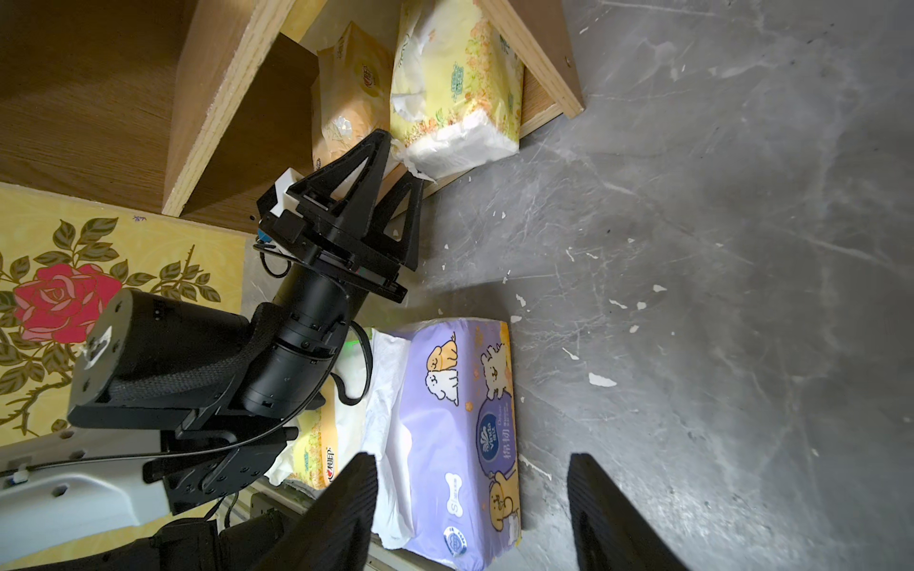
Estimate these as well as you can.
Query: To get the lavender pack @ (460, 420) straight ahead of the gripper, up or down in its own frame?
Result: Down.
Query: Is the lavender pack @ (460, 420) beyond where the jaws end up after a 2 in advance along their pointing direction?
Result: Yep.
